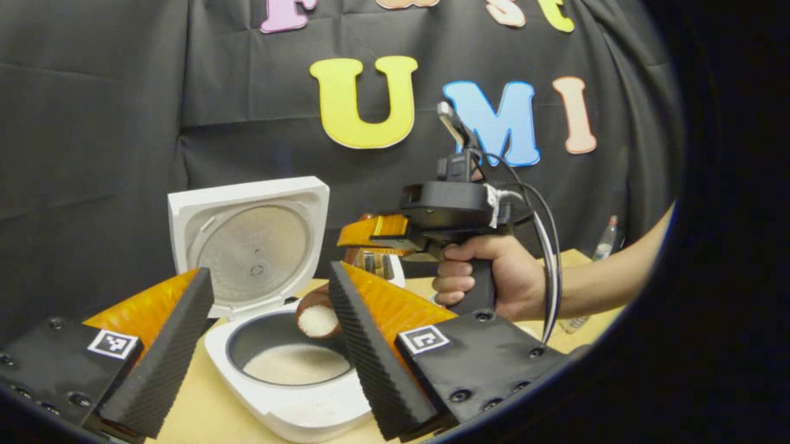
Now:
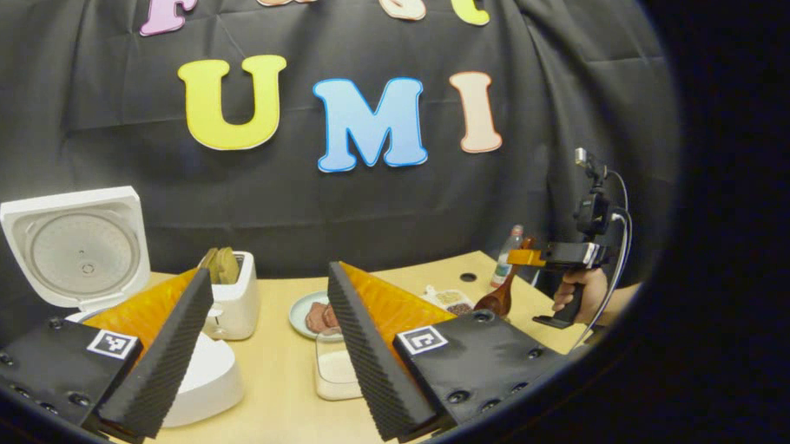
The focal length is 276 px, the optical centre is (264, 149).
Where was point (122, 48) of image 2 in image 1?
[242, 45]
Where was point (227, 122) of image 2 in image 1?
[363, 121]
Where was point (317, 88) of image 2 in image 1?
[446, 90]
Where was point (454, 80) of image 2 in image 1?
[556, 84]
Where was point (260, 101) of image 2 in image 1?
[395, 101]
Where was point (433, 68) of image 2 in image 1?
[539, 73]
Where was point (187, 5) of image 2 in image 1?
[307, 4]
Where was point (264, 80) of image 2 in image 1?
[398, 80]
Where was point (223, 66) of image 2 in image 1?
[357, 65]
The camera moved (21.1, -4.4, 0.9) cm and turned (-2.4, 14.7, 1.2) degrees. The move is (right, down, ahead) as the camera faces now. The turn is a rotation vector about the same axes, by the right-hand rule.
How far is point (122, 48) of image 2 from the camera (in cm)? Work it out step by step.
Match in image 1: (242, 45)
Lens distortion: too large to triangulate
Depth by eye ≈ 90.8 cm
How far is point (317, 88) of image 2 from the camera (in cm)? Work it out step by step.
Match in image 1: (446, 90)
Lens distortion: too large to triangulate
Depth by eye ≈ 82.6 cm
